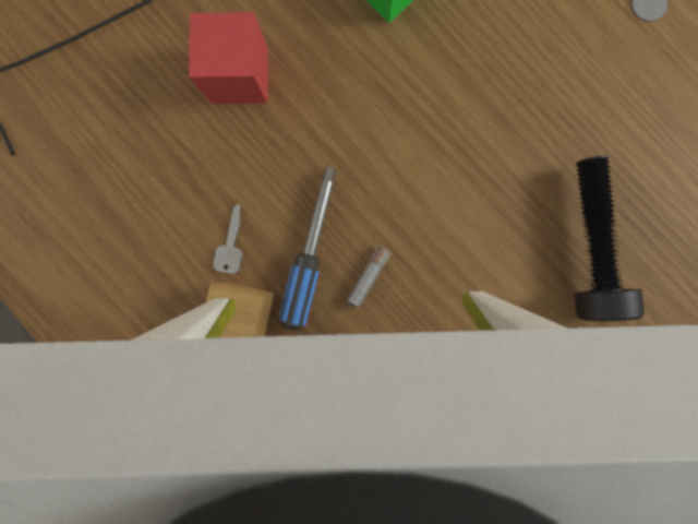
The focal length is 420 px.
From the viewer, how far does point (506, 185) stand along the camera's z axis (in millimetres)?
300

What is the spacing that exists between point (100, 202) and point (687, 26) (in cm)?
43.7

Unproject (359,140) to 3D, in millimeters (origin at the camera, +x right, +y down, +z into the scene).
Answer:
(7, -87, 303)

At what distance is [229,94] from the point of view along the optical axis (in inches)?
11.43

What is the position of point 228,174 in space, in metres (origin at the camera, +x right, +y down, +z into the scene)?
(-0.086, -0.063, 0.303)

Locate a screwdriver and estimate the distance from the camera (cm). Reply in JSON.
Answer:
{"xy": [307, 263], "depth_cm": 28.2}

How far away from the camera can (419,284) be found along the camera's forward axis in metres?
0.30

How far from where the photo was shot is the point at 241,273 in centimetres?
30.0

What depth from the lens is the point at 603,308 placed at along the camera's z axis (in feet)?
0.86

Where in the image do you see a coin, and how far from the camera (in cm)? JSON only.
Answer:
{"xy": [649, 9], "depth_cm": 30.2}

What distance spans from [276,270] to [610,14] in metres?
0.30

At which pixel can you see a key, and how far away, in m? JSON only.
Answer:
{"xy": [229, 249], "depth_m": 0.297}

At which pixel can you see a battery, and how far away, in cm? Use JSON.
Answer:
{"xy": [369, 276], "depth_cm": 28.8}

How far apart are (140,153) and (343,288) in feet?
0.57

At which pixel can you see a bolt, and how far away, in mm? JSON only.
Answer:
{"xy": [599, 227], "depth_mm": 273}

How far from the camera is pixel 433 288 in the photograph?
29.8 cm

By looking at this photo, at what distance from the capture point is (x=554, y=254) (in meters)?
0.30

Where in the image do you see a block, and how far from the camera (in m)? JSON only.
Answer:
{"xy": [247, 309], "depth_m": 0.265}

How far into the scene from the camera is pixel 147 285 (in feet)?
0.99

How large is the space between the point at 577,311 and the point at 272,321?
0.674ft
